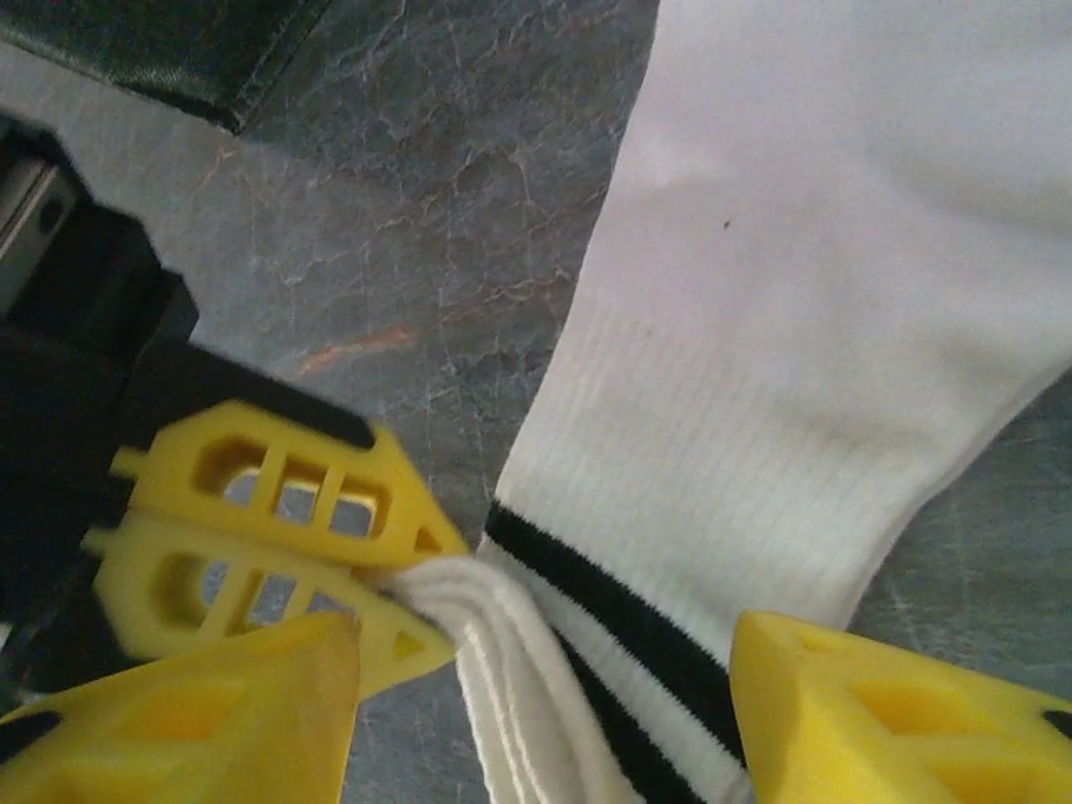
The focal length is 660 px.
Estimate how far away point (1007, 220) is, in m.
0.097
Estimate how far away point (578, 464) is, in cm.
13.9
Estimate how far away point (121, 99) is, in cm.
31.0
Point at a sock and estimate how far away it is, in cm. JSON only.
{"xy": [824, 297], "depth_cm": 11.2}
